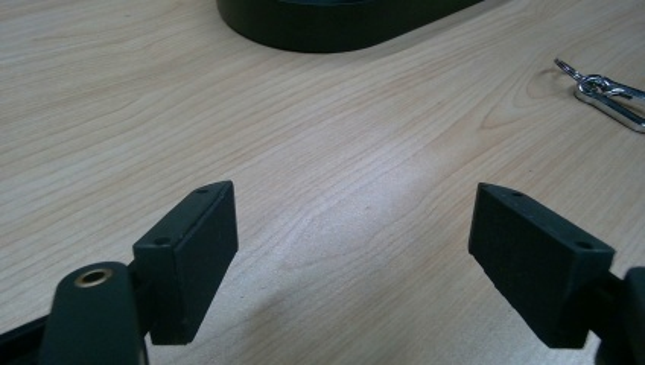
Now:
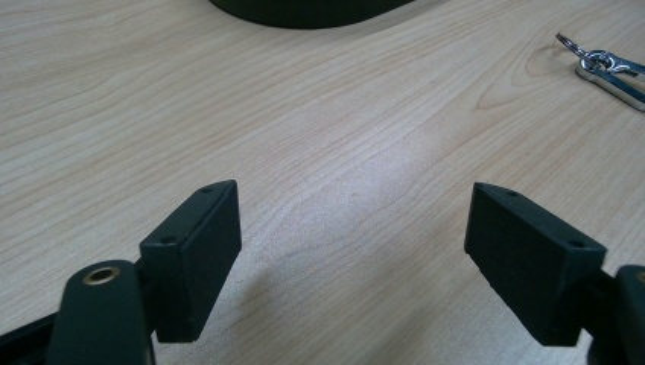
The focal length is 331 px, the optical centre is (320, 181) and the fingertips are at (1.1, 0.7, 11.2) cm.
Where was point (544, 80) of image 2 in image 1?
[544, 101]
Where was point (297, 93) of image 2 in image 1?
[313, 113]
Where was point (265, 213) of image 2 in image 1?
[286, 225]
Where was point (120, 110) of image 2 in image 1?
[150, 127]
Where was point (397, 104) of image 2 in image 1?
[407, 123]
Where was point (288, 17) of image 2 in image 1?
[302, 41]
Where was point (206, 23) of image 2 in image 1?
[226, 47]
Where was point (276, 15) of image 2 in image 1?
[291, 40]
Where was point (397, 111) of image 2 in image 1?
[407, 130]
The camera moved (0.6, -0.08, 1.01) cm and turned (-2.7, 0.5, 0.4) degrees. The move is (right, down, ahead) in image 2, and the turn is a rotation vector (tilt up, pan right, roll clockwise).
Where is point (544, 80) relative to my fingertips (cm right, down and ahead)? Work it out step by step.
Same point in image 1: (544, 101)
Lens distortion: small
Corrected for the turn = (544, 101) rotated by (2.7, -0.5, -0.4) degrees = (542, 83)
Disparity in y = 83 − 80 = 3 px, too small to triangulate
Estimated depth ≈ 17.9 cm
Right of the camera ≈ 12.2 cm
Down from the camera ≈ -5.6 cm
From the fingertips = (right, down, depth) − fingertips = (12.2, -5.6, 17.9) − (1.1, 0.7, 11.2) = (11.1, -6.3, 6.7) cm
If I closed now, would that point be between the fingertips? no
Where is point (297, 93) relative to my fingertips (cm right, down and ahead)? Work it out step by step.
Same point in image 1: (313, 113)
Lens distortion: small
Corrected for the turn = (313, 113) rotated by (2.7, -0.5, -0.4) degrees = (309, 97)
Disparity in x = 309 − 297 = 12 px
Pixels from centre = 309 − 320 = -11 px
Depth = (focal length × move right − pixels from centre × move ahead) / disparity = (331 × 0.6 − (-11) × 1.01) / 12 = (198.6 − (-11.11)) / 12 = 209.71 / 12 = 17.5 cm
Right of the camera = (x − centre x) × depth / focal length = (297 − 320) × 17.5 / 331 = -1.2 cm
Down from the camera = (y − centre y) × depth / focal length = (93 − 181) × 17.5 / 331 = -4.7 cm
From the fingertips = (right, down, depth) − fingertips = (-1.2, -4.7, 17.5) − (1.1, 0.7, 11.2) = (-2.3, -5.4, 6.3) cm
If I closed now, would that point be between the fingertips? no
